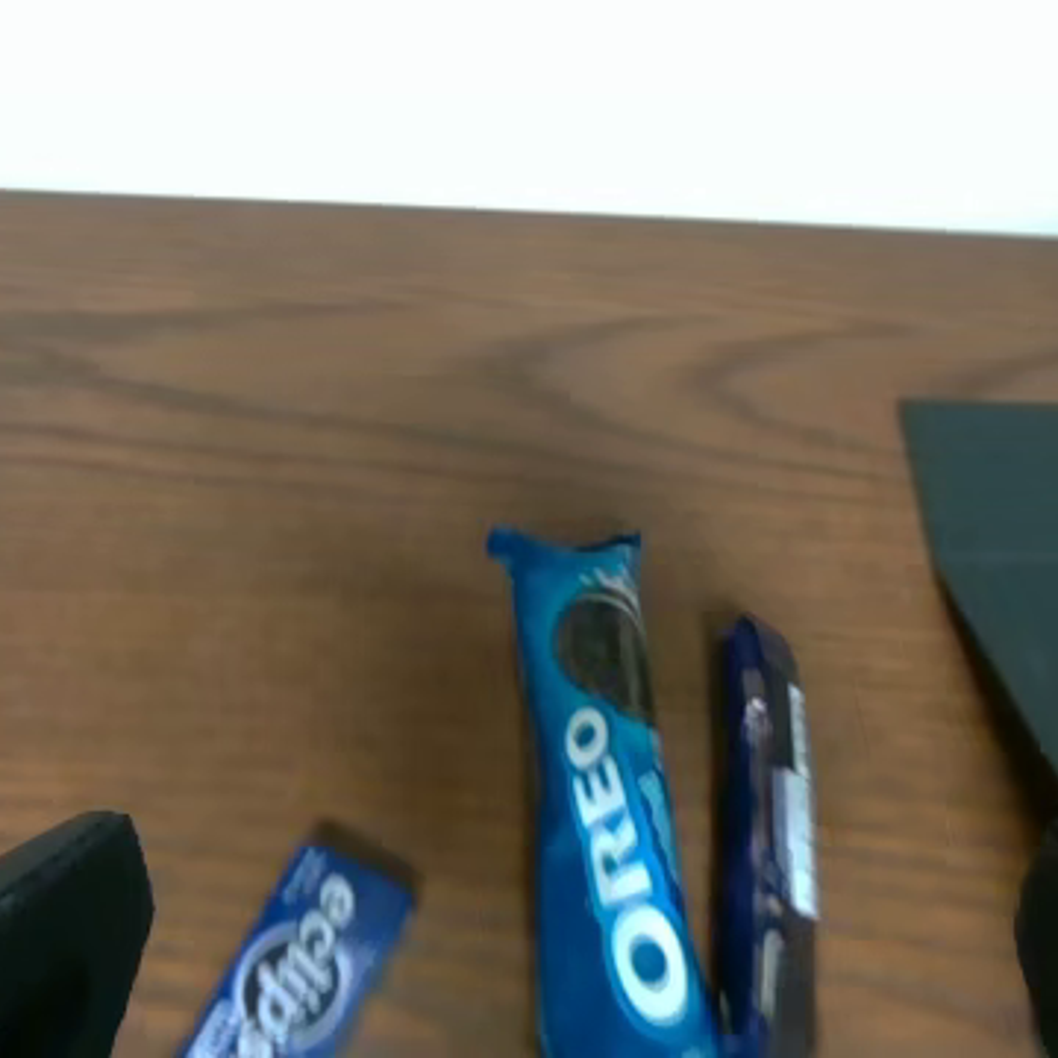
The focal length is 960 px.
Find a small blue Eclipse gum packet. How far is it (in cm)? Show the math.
Position in the image: (298, 983)
Opposite edges: (250, 934), (362, 998)
Size in the image = √((362 - 250)² + (998 - 934)²) = 129 px
Physical size ≈ 3.7 cm
Depth = focal length × physical size / size in the image = 960 × 3.7 / 129 = 27.5 cm
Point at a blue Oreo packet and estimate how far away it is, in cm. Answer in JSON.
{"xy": [624, 1009], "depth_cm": 25.1}
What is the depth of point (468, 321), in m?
0.42
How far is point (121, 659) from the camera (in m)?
0.33
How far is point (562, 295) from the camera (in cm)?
43.0
